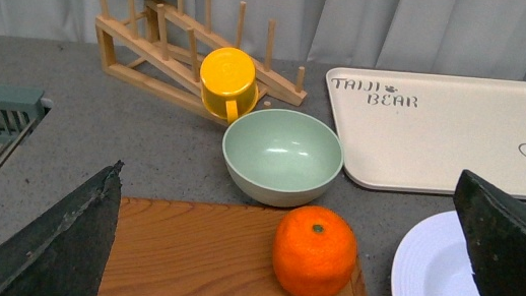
How far must the fingertips go to be at the orange in centimeters? Around 25.1 centimeters
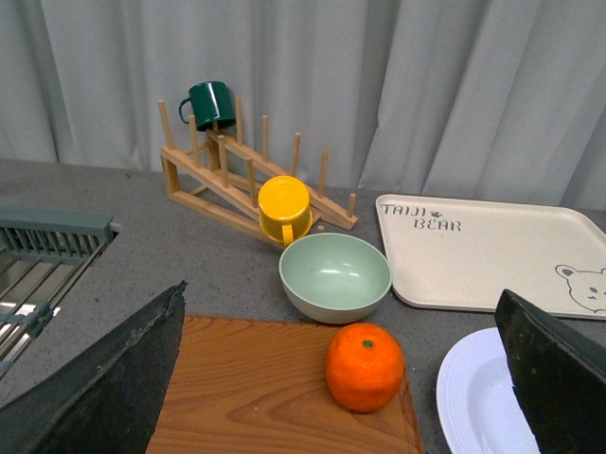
How far must the fingertips go to be at the orange in centimeters? Around 25.2 centimeters
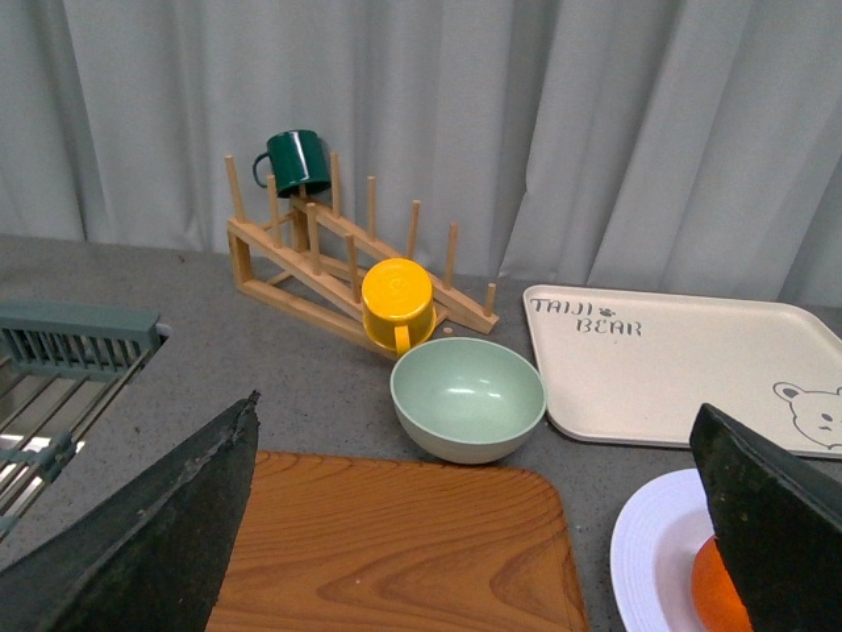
How far must the fingertips go to be at the plate at <662, 527> in centimeters? Around 36.2 centimeters
